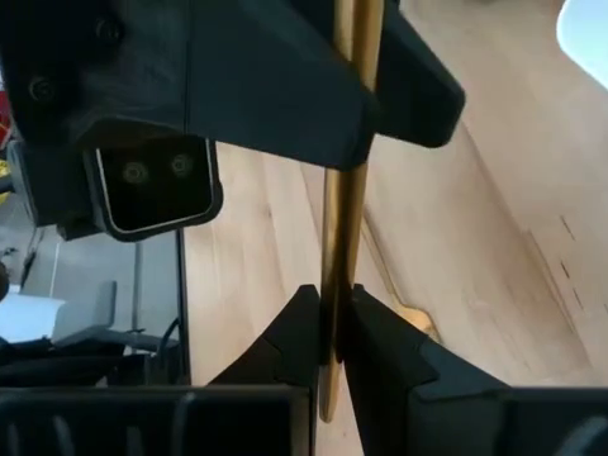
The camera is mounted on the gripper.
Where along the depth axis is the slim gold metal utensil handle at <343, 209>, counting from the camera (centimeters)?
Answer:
~7.6 cm.
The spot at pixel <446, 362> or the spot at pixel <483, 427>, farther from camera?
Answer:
The spot at pixel <446, 362>.
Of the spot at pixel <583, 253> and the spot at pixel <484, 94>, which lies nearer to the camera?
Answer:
The spot at pixel <583, 253>.
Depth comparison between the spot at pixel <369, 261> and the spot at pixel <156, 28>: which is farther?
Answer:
The spot at pixel <369, 261>.
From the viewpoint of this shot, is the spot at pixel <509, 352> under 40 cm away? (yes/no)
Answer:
Yes.
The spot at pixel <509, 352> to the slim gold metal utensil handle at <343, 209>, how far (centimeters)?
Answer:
~18.6 cm.
